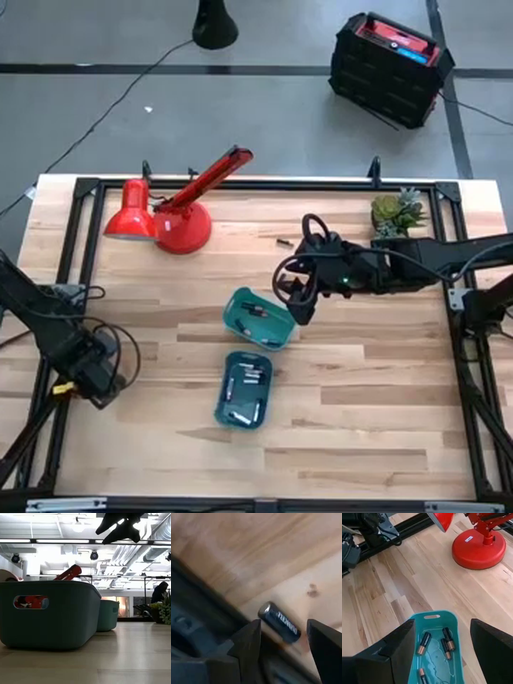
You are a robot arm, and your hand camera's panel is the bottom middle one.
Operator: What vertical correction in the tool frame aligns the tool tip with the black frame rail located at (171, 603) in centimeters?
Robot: up 2.1
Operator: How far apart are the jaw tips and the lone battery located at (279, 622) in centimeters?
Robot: 0.6
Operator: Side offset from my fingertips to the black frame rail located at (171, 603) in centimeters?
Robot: left 7.2
